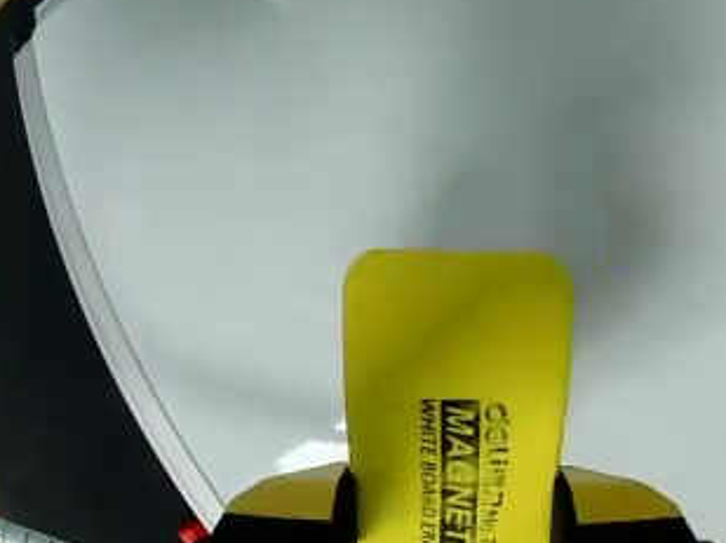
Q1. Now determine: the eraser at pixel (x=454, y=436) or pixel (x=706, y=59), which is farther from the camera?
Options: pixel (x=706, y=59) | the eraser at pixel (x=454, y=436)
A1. pixel (x=706, y=59)

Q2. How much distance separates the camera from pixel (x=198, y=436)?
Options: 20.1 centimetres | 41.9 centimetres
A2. 20.1 centimetres

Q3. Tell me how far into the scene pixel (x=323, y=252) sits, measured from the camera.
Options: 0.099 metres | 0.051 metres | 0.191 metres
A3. 0.191 metres

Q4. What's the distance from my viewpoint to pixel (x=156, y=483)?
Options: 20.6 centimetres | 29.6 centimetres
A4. 20.6 centimetres

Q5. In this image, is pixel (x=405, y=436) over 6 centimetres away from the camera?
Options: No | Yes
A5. Yes

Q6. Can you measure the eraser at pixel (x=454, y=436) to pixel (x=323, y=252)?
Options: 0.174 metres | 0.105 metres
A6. 0.105 metres

